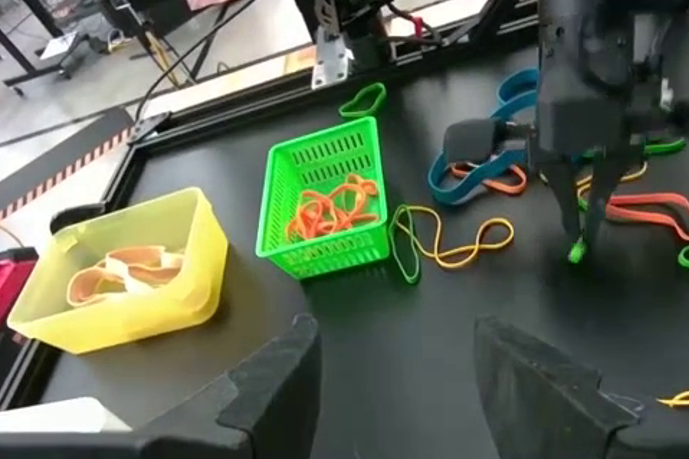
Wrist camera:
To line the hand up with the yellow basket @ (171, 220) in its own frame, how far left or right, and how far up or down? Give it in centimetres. Left by 20.4 centimetres / down by 7.8 centimetres.
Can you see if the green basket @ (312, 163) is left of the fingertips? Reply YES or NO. YES.
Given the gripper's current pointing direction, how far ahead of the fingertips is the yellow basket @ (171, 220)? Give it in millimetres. 368 millimetres.
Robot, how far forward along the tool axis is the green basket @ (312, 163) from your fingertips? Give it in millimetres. 392 millimetres.
